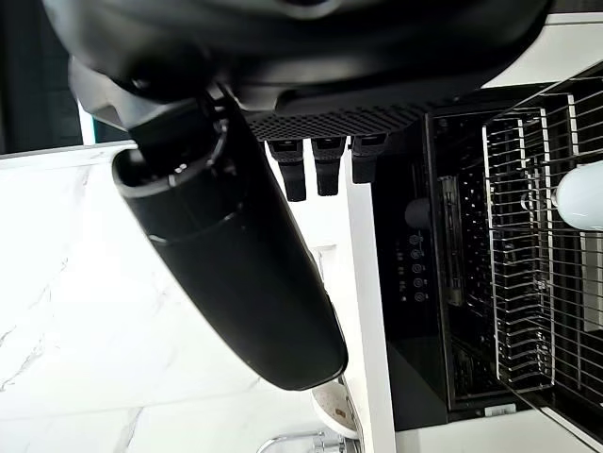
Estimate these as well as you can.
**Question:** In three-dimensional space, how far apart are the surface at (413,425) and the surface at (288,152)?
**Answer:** 0.531 metres

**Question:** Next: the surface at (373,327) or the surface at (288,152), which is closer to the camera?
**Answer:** The surface at (288,152)

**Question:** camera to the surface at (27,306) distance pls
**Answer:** 0.894 metres

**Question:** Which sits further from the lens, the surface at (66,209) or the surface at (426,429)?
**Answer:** The surface at (66,209)

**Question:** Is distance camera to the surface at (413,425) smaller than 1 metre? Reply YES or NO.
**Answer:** YES

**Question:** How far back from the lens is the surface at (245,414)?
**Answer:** 0.928 metres

